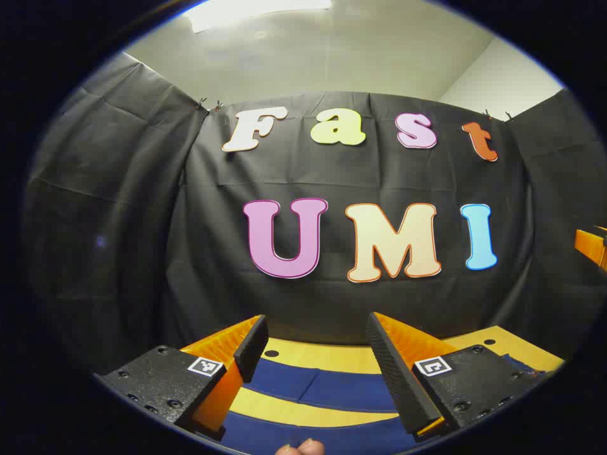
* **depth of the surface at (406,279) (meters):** 0.63
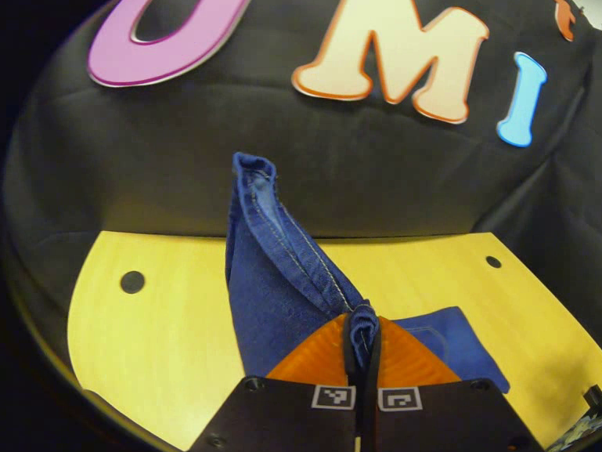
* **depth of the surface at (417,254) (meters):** 0.52
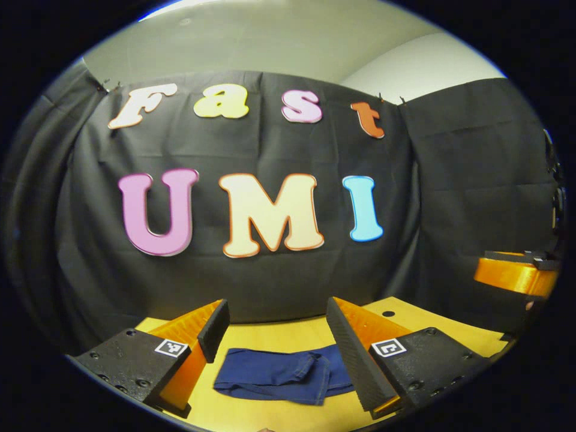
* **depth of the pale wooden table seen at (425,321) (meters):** 0.45
